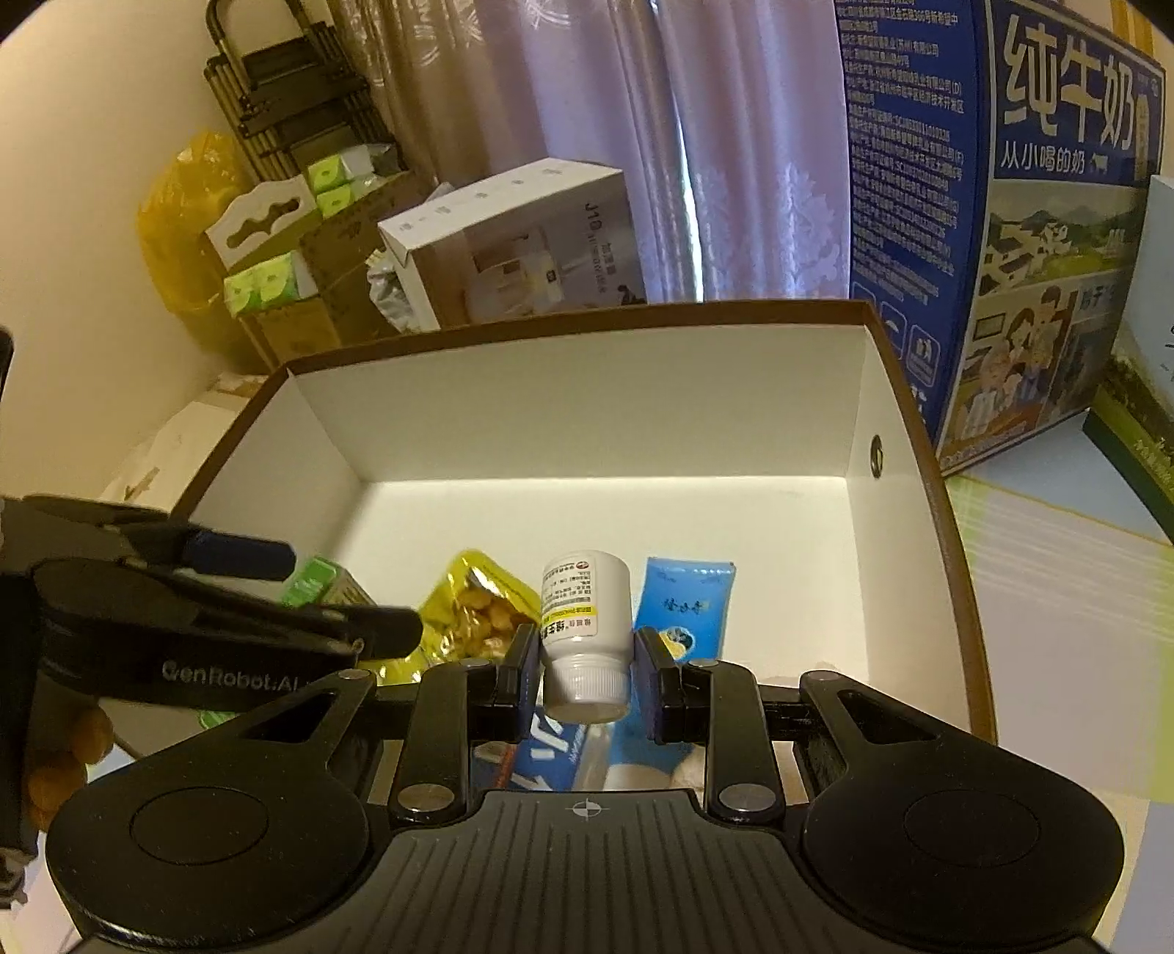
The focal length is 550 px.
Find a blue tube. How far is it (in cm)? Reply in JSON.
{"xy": [687, 605], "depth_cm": 26.5}
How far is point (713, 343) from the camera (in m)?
0.25
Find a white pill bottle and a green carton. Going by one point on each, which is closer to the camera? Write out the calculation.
White pill bottle: pixel (584, 623), depth ~ 13.3 cm
Green carton: pixel (320, 580), depth ~ 25.5 cm
Comparison: 13.3 < 25.5
Closer to the camera: white pill bottle
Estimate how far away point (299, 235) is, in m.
1.03
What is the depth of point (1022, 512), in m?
0.25
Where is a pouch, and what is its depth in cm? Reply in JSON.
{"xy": [476, 610], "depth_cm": 27.3}
